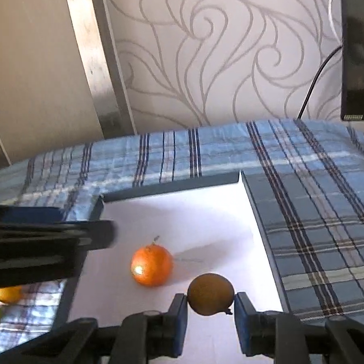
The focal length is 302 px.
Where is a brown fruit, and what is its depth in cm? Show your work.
Location: (210, 294)
Edge pixels: (210, 273), (210, 315)
Apparent size = 315 - 273 = 42 px
Actual size ≈ 2.1 cm
Depth = focal length × actual size / apparent size = 302 × 2.1 / 42 = 15.1 cm
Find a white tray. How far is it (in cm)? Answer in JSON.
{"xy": [203, 208], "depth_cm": 35.0}
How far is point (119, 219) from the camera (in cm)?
34.9
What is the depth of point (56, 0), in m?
0.41
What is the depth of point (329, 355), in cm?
7.9
